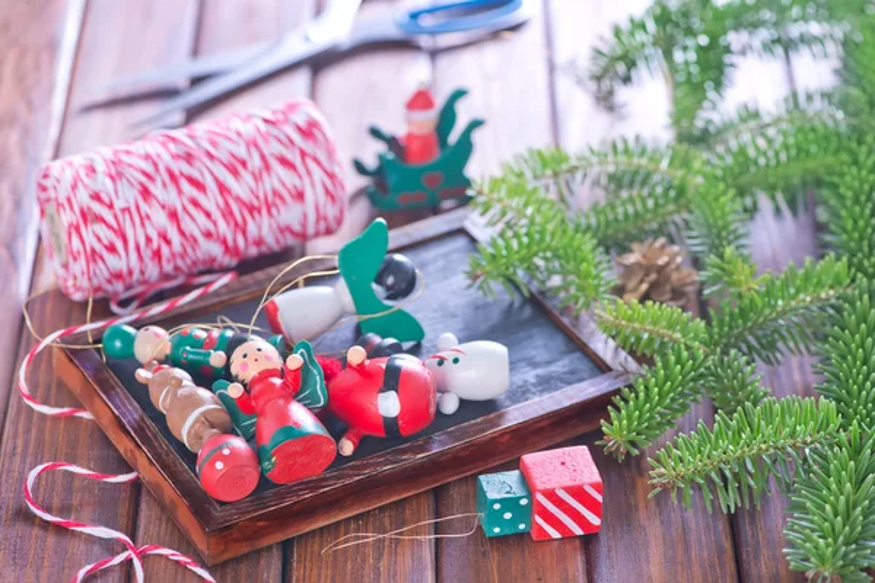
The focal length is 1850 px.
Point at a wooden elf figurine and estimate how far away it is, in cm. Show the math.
Position in the image: (175, 347)
Edge pixels: (104, 341), (248, 338)
Span in the image = √((248 − 104)² + (341 − 338)²) = 144 px
Real span ≈ 4.7 cm
Distance = focal length × real span ÷ span in the image = 1850 × 4.7 ÷ 144 = 60.4 cm
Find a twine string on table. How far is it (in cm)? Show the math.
Position in the image: (403, 537)
Edge pixels: (323, 550), (477, 522)
Span in the image = √((477 − 323)² + (550 − 522)²) = 157 px
Real span ≈ 4.8 cm
Distance = focal length × real span ÷ span in the image = 1850 × 4.8 ÷ 157 = 56.6 cm
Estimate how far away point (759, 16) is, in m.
0.750
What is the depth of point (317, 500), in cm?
56.6
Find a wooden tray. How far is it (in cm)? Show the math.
Position in the image: (379, 468)
Edge pixels: (126, 455), (620, 350)
Span in the image = √((620 − 126)² + (455 − 350)²) = 505 px
Real span ≈ 16.2 cm
Distance = focal length × real span ÷ span in the image = 1850 × 16.2 ÷ 505 = 59.3 cm
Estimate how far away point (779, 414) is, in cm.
56.3
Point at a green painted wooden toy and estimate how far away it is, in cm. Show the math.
Position in the image: (353, 293)
Edge pixels: (270, 325), (414, 271)
Span in the image = √((414 − 270)² + (325 − 271)²) = 154 px
Real span ≈ 5.1 cm
Distance = focal length × real span ÷ span in the image = 1850 × 5.1 ÷ 154 = 61.3 cm
